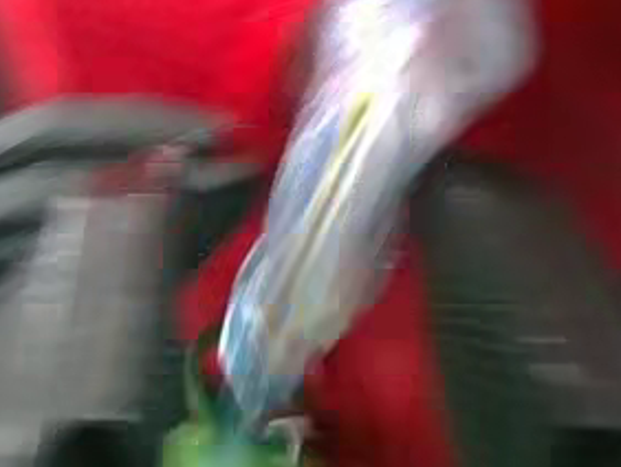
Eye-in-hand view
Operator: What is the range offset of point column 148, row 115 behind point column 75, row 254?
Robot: 3.9 centimeters, approximately.
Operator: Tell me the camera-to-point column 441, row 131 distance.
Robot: About 8.7 centimeters from the camera.
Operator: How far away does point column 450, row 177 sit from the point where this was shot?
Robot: Depth: 8.5 centimeters.
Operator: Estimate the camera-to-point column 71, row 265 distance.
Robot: The depth is 7.0 centimeters.
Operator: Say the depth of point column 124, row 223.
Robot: Around 7.4 centimeters.
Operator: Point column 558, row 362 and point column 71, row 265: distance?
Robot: The distance is about 3.9 centimeters.
